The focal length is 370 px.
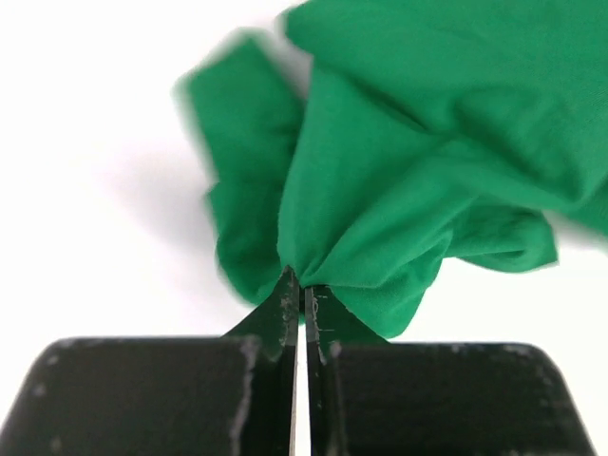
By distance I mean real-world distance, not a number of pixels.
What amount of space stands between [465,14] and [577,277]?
162 mm

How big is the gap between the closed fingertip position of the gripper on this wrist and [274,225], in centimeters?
6.6

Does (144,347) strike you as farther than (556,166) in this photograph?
No

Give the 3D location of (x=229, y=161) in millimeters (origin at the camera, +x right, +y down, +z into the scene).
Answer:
(-44, -38, 209)

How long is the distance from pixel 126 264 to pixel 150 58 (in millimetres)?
128

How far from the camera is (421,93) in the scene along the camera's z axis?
0.183 meters

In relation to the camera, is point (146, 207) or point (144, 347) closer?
point (144, 347)

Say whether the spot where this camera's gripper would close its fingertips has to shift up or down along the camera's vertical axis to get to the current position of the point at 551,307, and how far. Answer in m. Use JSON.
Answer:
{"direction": "down", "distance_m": 0.030}

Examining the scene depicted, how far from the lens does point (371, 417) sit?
30 mm

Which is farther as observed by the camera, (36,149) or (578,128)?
(36,149)

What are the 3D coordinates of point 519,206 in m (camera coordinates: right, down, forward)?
(0.113, -0.012, 0.197)

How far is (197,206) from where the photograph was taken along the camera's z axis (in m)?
0.227

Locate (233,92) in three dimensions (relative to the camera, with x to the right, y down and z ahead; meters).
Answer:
(-0.041, -0.075, 0.203)

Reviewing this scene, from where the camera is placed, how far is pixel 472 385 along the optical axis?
31mm

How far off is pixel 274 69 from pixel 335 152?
6.5 cm

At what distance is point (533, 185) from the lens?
0.189 m

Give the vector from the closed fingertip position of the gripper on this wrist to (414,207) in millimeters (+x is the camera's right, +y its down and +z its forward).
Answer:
(52, -28, 25)

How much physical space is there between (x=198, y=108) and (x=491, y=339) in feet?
0.738

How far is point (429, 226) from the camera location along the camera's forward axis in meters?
0.177

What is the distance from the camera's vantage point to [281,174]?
204mm

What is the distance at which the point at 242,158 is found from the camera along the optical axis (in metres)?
0.206

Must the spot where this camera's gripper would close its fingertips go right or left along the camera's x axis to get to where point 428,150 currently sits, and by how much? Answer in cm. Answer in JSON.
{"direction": "right", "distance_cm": 6.4}

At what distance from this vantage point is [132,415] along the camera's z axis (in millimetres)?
30

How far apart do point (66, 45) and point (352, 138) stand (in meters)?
0.179

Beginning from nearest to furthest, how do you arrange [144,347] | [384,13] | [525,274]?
[144,347] < [384,13] < [525,274]

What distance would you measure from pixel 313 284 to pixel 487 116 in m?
0.134

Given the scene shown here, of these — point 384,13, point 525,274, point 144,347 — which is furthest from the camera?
point 525,274
